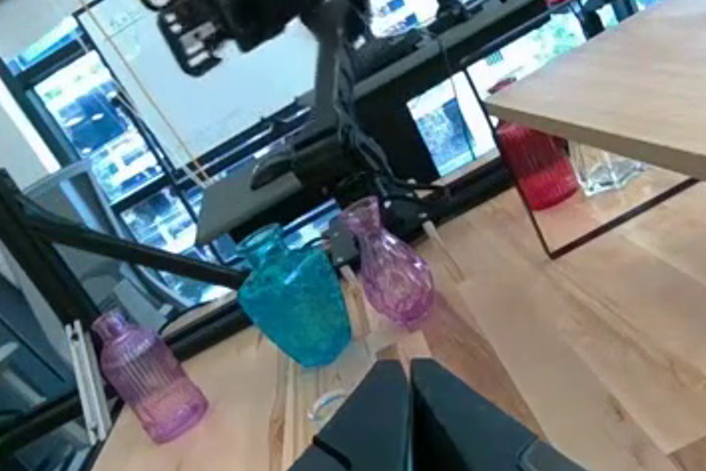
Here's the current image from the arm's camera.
- the teal-blue vase at (290,292) measured width: 84 mm
- distance the teal-blue vase at (290,292) to the pink vase at (397,280): 95 mm
- the teal-blue vase at (290,292) long side: 131 mm
